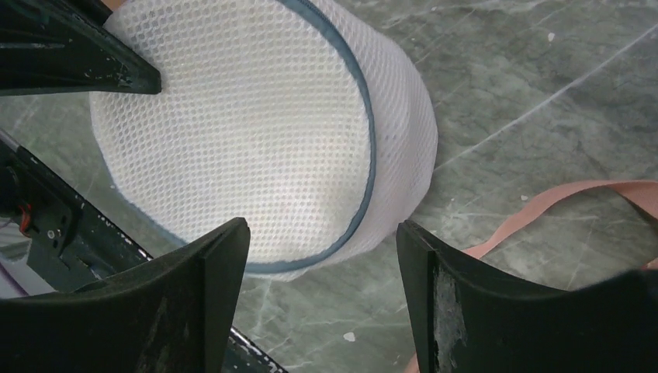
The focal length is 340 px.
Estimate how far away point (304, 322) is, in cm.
30.5
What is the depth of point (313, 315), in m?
0.302
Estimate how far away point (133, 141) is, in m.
0.187
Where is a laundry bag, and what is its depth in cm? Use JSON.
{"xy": [282, 137], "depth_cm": 17.5}
